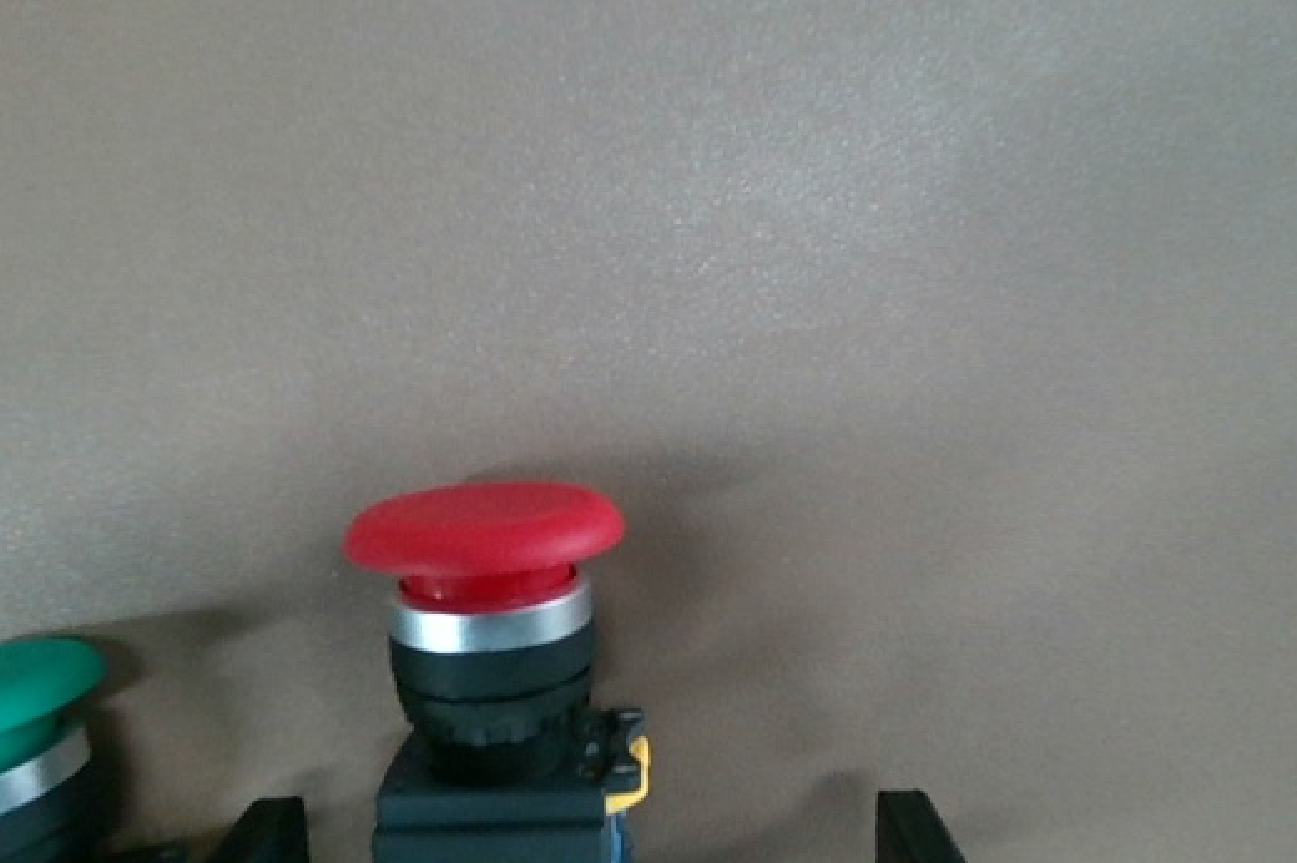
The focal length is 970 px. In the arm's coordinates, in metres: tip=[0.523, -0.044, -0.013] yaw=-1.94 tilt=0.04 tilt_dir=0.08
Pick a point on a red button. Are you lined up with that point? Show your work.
Red button: at (480, 682)
Where the gripper would land: (592, 811)
Offset right in the picture ≈ -0.012 m
Offset up in the picture ≈ 0.032 m
Picture right, in the arm's axes = (cos(yaw), sin(yaw)) = (cos(-1.94), sin(-1.94)) = (-0.361, -0.933)
Picture up, in the arm's axes = (-sin(yaw), cos(yaw)) = (0.933, -0.361)
Move = offset right · picture right + offset up · picture up = -0.012 · (-0.361, -0.933) + 0.032 · (0.933, -0.361) = (0.034, 0.000) m
Goal = tip + move = (0.523, -0.044) + (0.034, 0.000) = (0.557, -0.044) m
Distance to move = √(0.034² + 0.000²) = 0.034 m
Lined up (within 0.02 m)? 0.034 ≥ 0.02, so no
